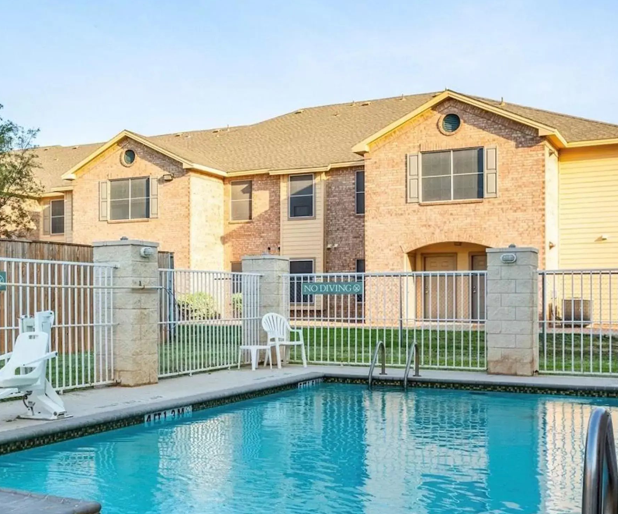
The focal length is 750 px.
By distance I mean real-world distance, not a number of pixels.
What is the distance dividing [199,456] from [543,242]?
15.2 meters

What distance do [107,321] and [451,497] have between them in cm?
647

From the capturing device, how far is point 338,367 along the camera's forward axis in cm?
1364

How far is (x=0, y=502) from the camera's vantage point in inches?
159

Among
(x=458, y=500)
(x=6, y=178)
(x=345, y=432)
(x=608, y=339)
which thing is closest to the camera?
(x=458, y=500)

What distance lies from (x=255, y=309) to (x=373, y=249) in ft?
30.1

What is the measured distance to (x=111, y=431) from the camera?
8.13 m

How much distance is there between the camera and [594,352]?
15.9 meters

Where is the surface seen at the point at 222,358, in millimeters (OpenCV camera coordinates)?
(-1577, 1854, 13468)

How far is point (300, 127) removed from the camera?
27.7m

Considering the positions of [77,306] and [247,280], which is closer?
[77,306]

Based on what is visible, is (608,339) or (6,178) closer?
(608,339)

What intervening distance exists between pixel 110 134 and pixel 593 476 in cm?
3109

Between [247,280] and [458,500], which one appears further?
[247,280]

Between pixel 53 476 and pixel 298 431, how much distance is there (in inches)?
119

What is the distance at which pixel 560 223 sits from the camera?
72.3 feet

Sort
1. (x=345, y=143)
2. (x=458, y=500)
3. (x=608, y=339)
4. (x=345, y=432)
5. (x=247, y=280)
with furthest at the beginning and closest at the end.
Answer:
(x=345, y=143), (x=608, y=339), (x=247, y=280), (x=345, y=432), (x=458, y=500)

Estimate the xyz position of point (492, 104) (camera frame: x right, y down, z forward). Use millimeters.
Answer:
(5102, -4227, 21231)

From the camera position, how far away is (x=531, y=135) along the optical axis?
67.2 feet

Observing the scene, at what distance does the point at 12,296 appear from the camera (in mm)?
10276

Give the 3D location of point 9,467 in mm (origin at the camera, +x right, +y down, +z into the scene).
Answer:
(-2660, 1862, 6477)

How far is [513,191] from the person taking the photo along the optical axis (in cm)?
2068

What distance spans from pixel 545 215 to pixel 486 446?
13756 mm
